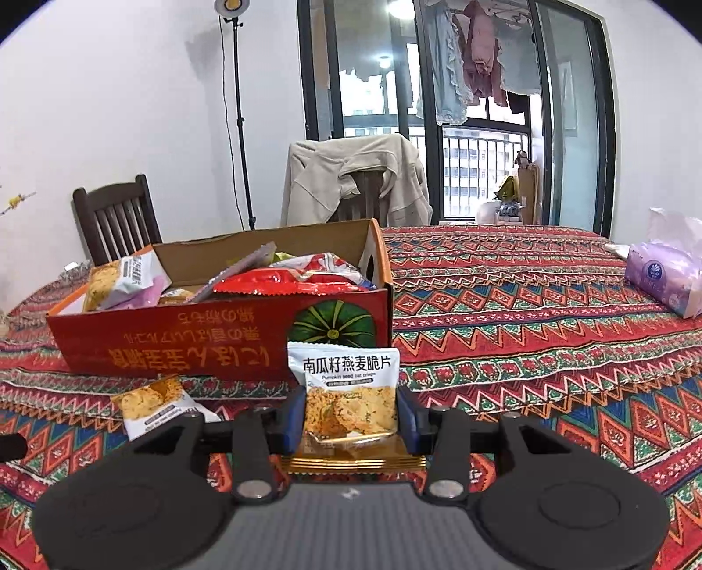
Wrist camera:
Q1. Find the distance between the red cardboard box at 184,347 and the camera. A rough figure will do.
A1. About 217 mm

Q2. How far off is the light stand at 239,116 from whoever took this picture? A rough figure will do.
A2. About 1382 mm

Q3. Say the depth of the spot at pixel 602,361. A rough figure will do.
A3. About 211 mm

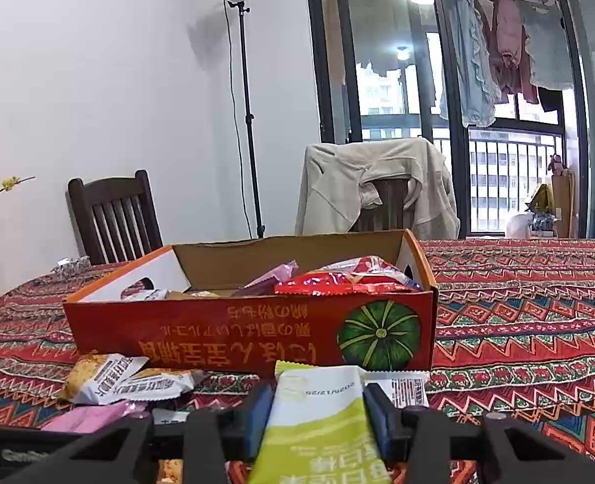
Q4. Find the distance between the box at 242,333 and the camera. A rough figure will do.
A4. About 261 mm

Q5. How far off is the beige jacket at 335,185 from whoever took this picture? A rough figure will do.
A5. About 1223 mm

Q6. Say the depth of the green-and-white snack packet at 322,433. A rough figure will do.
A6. About 91 mm

